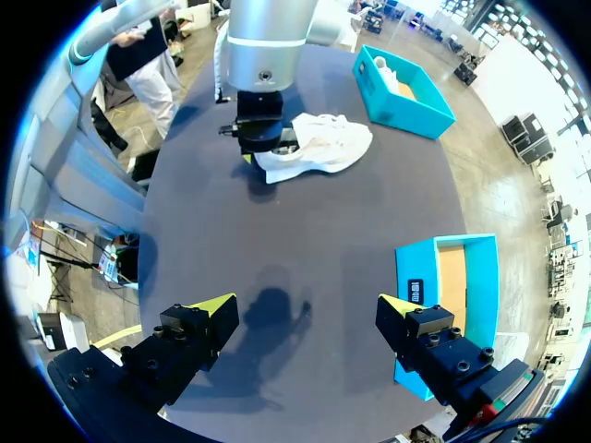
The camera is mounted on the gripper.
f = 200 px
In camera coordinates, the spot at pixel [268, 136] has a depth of 0.252 meters.
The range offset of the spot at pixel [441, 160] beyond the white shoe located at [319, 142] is 0.180 meters.
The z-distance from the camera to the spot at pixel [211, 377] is 0.307 meters.
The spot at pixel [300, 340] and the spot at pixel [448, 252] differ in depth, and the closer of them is the spot at pixel [300, 340].
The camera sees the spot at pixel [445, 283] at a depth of 0.443 meters.
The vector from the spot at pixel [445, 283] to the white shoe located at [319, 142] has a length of 0.511 meters.
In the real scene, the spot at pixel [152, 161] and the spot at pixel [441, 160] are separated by 1.406 meters, point to point.
